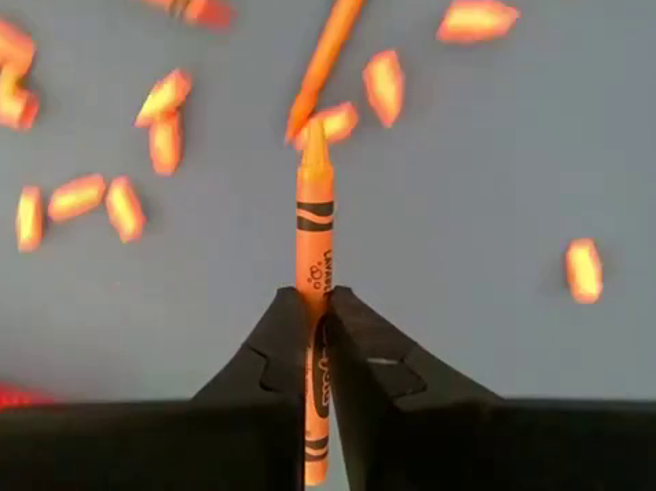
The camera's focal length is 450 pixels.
Relative to the jaws, the side-to-side position of the orange crayon stub at column 76, row 197 is 10.6 centimetres to the left.
The straight-line distance between the gripper tips and the orange paper-wrapped crayon at column 123, row 201 is 14.2 centimetres.
Measured along the approach axis, the fingertips are short of the orange crayon stub at column 76, row 197 by 11.5 centimetres.
